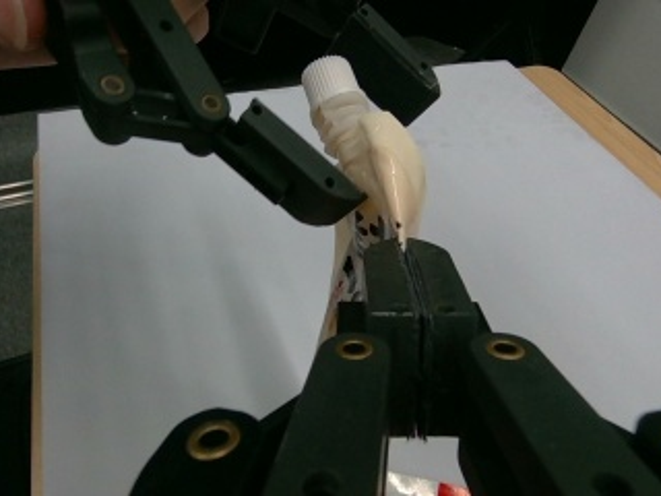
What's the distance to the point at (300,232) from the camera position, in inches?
13.5 inches
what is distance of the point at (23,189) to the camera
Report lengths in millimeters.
1285 millimeters
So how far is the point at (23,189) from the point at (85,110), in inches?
55.2 inches
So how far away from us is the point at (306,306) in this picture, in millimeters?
301 millimeters
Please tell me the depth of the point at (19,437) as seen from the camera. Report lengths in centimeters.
33.6 centimeters
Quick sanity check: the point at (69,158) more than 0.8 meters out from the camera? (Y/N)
N
